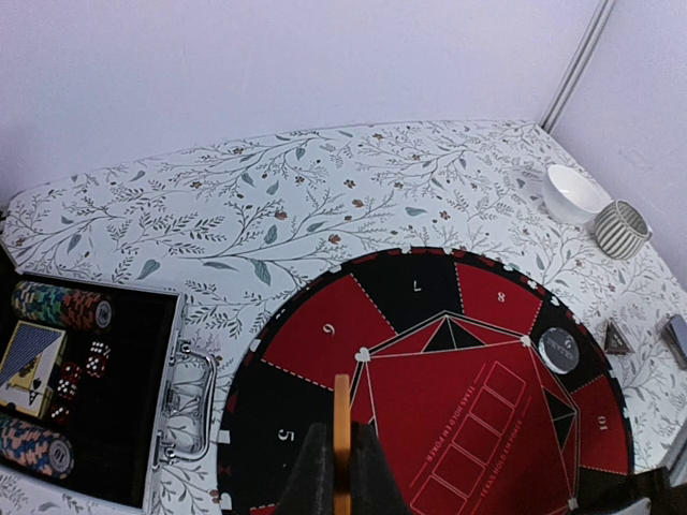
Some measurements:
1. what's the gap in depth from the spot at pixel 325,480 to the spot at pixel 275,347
The gap is 0.274m.
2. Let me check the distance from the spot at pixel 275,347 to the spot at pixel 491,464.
The distance is about 0.242m.
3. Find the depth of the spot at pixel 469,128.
The spot at pixel 469,128 sits about 0.694m away.
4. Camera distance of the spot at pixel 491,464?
About 0.295m from the camera.
